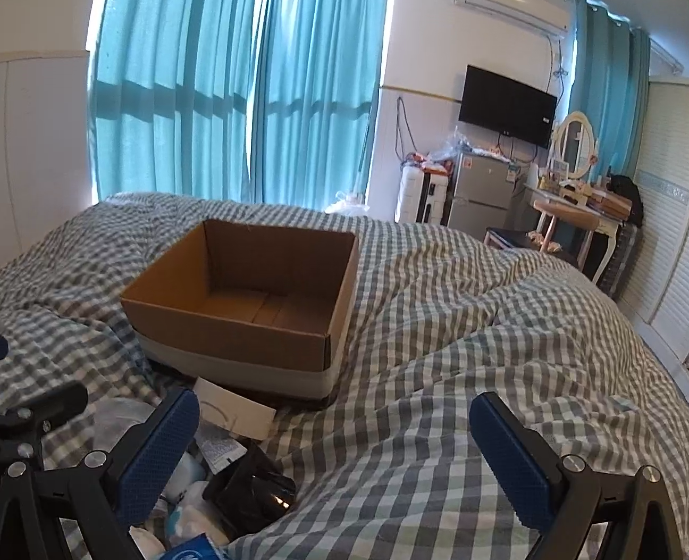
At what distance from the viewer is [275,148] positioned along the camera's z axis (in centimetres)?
233.2

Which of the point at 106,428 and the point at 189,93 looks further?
the point at 189,93

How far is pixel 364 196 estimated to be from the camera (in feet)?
7.901

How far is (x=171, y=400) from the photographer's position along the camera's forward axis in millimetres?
83

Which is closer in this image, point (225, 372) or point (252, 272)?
point (225, 372)

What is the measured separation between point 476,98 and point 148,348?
2334mm

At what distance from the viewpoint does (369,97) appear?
2.134 meters

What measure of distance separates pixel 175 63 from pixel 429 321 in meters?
1.571

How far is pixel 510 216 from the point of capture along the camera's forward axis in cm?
207.5

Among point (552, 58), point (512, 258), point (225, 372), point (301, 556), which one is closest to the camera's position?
point (301, 556)

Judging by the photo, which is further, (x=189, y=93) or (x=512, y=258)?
(x=189, y=93)

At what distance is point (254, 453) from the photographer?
0.219 metres

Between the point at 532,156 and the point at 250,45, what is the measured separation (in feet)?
7.152

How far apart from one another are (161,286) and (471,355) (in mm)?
360

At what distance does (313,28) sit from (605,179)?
2.511 m

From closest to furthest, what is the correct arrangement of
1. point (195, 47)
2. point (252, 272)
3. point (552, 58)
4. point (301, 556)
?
point (301, 556) → point (252, 272) → point (195, 47) → point (552, 58)

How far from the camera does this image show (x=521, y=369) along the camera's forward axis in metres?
0.265

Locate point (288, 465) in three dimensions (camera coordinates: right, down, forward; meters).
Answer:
(-0.047, 0.157, 0.244)

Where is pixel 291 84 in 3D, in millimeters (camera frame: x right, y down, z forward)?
(-381, -1457, 2113)

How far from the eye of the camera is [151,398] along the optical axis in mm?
269

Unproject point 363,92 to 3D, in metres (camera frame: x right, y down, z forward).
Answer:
(0.145, -1.375, 2.121)

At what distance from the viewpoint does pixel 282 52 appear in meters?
1.977

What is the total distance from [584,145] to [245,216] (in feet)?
8.219
